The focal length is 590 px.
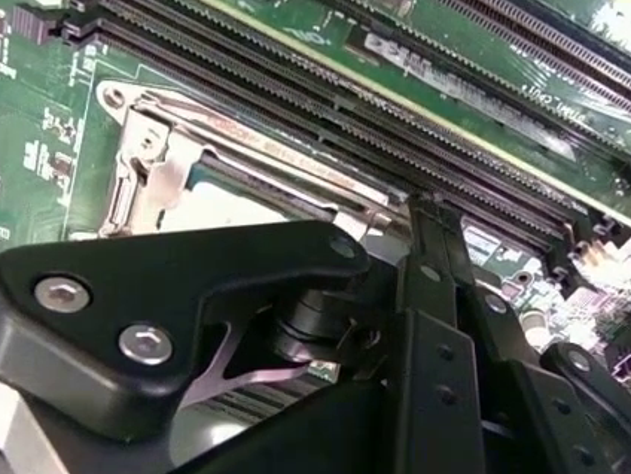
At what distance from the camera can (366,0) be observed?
0.137m

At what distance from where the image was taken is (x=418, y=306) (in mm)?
106

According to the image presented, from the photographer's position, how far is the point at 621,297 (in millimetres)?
170

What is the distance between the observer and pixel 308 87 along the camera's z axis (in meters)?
0.148

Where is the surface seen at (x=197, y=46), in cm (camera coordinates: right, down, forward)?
(-2.9, -4.7, 15.2)

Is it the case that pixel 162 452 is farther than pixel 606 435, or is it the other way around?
pixel 606 435

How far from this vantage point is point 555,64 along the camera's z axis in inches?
4.94

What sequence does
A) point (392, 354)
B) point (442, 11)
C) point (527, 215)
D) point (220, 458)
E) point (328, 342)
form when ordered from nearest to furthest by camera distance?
point (220, 458) → point (392, 354) → point (328, 342) → point (442, 11) → point (527, 215)

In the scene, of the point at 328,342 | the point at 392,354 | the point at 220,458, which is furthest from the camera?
the point at 328,342

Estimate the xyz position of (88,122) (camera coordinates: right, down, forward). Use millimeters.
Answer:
(-62, -31, 172)

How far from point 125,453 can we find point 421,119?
0.355ft

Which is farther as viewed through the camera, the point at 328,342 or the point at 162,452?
the point at 328,342

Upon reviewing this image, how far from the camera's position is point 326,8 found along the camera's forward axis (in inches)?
5.17

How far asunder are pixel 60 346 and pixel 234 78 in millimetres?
98

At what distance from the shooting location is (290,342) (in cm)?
11.1

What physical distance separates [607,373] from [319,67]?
0.317 feet

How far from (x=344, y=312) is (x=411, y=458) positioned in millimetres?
45

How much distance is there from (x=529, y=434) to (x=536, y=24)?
0.278 ft

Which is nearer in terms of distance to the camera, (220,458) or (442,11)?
(220,458)

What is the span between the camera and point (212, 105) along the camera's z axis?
160mm

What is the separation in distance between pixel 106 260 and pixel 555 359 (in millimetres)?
83

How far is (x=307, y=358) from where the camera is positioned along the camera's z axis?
113 millimetres

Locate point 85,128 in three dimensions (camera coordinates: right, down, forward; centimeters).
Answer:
(-6.3, -3.0, 17.3)
